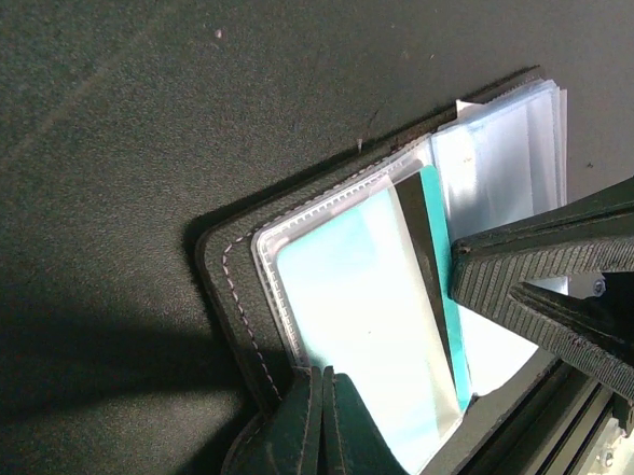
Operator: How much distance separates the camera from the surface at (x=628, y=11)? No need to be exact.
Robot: It's 24 cm away.
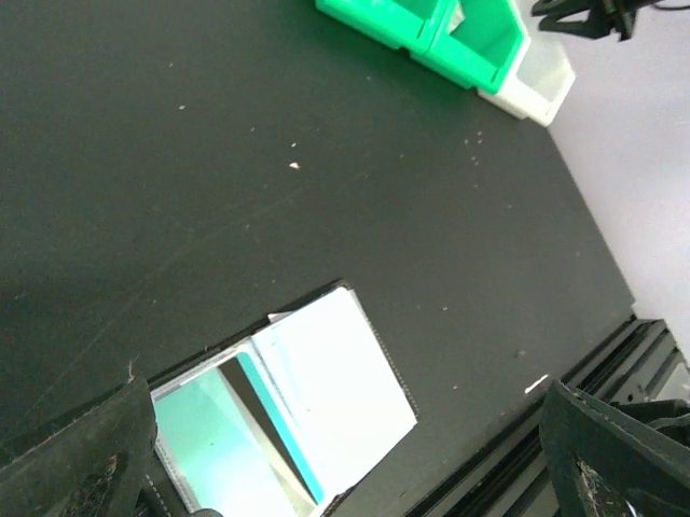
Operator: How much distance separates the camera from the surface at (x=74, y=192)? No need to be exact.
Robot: It's 20 cm away.
